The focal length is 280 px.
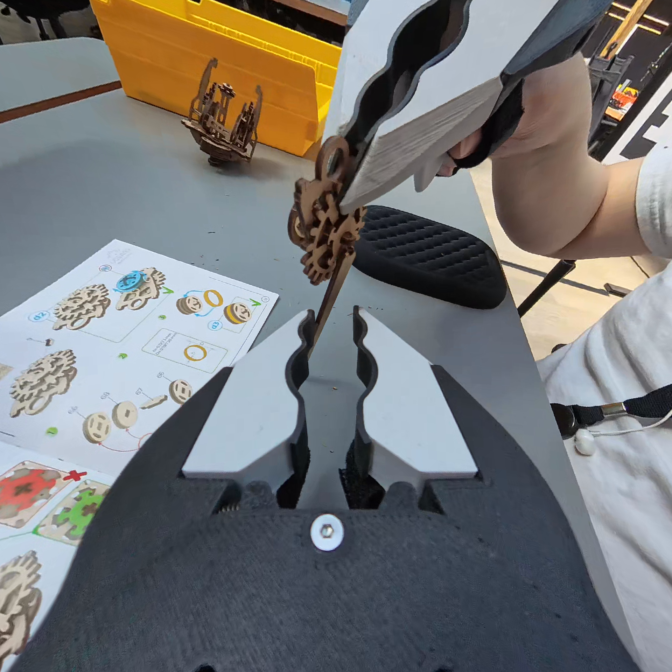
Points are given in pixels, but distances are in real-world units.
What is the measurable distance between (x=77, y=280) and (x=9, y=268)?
4.3 cm

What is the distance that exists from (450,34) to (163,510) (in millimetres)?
204

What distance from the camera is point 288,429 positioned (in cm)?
7.3

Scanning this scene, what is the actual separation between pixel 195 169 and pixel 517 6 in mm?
335

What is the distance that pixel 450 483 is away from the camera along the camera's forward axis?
62mm

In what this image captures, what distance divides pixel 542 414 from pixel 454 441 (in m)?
0.211

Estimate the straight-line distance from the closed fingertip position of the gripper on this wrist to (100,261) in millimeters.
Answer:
195

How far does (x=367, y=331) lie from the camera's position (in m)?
0.112

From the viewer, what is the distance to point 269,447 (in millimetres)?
69

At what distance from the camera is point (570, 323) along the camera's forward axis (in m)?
1.617

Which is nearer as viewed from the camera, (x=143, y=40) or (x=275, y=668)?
(x=275, y=668)

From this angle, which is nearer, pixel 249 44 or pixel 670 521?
pixel 670 521

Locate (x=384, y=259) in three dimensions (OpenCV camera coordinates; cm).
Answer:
(4.7, -7.4, 27.5)

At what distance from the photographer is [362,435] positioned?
0.072 meters

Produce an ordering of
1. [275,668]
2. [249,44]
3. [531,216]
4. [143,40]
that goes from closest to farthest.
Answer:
[275,668] → [531,216] → [249,44] → [143,40]

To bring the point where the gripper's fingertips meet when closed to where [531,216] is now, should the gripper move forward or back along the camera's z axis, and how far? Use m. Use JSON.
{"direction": "forward", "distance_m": 0.132}

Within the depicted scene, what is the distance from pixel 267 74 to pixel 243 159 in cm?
9.9

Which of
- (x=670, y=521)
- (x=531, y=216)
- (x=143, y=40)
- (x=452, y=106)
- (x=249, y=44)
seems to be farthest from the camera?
(x=143, y=40)

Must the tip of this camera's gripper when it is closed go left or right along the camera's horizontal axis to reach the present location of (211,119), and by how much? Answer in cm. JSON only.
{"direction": "left", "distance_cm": 13.2}

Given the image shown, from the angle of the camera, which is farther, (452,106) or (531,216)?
(531,216)

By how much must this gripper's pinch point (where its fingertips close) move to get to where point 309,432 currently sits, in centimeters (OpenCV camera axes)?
(-1.6, 7.4, 2.2)

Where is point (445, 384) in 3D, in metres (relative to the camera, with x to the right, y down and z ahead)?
(0.034, 0.015, 0.087)

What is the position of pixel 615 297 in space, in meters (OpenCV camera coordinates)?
(1.915, -0.262, 1.929)

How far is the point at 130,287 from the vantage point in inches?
8.18

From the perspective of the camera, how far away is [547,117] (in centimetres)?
15.5

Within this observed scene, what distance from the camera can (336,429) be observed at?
18.0 cm

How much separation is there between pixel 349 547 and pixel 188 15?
0.742m
